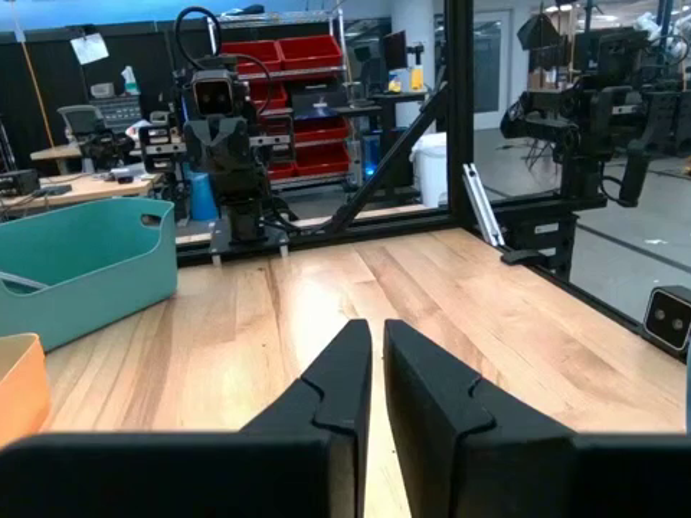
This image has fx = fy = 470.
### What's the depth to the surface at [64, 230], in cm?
about 64.8 cm

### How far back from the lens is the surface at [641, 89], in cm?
about 76.1 cm

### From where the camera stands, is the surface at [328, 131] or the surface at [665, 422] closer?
the surface at [665, 422]

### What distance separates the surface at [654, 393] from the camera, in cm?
about 36.9 cm

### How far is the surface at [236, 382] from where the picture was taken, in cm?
about 42.9 cm

